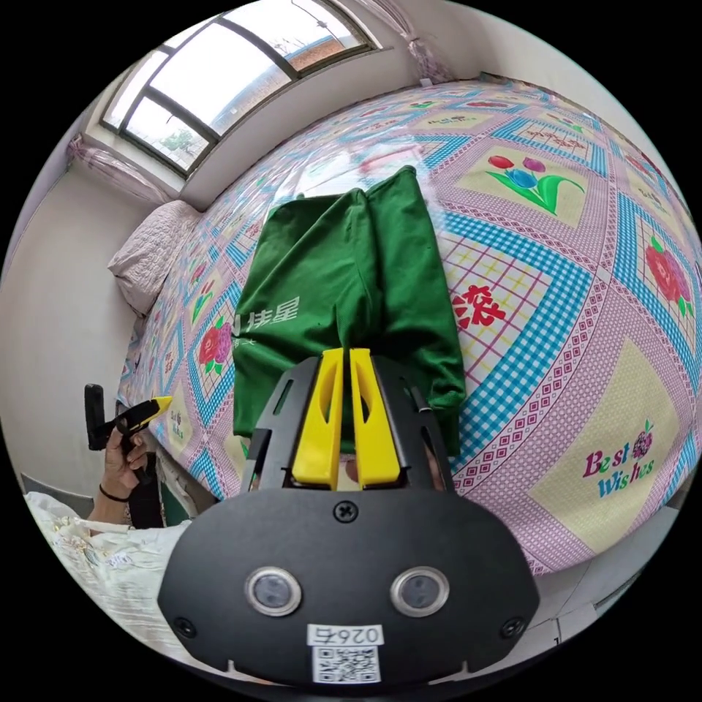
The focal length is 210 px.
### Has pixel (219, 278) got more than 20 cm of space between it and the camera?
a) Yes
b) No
a)

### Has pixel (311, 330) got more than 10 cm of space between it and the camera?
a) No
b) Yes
b)

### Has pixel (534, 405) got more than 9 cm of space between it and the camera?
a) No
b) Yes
b)

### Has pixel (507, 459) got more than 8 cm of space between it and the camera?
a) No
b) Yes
b)

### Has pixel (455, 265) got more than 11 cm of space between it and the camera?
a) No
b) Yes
b)

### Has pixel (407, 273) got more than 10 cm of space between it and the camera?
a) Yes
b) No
a)

